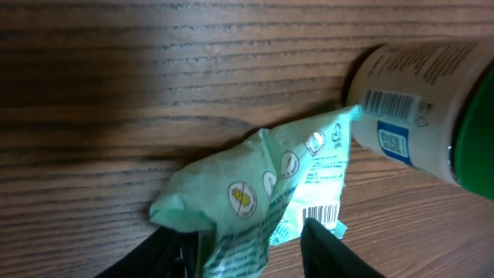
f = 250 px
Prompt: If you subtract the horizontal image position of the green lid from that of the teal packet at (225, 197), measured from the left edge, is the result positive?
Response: no

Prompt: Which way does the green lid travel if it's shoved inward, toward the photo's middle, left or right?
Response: left

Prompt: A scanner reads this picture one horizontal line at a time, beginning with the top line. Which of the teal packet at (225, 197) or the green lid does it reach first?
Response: the green lid

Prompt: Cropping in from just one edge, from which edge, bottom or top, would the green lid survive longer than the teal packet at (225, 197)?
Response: bottom

